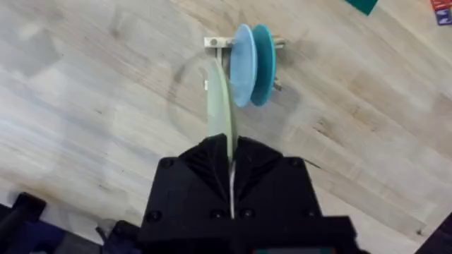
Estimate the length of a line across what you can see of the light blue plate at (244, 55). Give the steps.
True span: about 11.0 cm
Edge pixels: (243, 24), (243, 106)
Span in the image = 106 - 24 = 82 px
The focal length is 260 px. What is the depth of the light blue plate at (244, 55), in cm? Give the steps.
Distance from the camera = focal length * true span / span in the image = 260 * 11.0 / 82 = 34.9 cm
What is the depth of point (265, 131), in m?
0.46
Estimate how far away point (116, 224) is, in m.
0.48
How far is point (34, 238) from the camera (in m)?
0.47
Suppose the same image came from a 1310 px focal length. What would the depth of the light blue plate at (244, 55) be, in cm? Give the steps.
Distance from the camera = focal length * true span / span in the image = 1310 * 11.0 / 82 = 175.7 cm
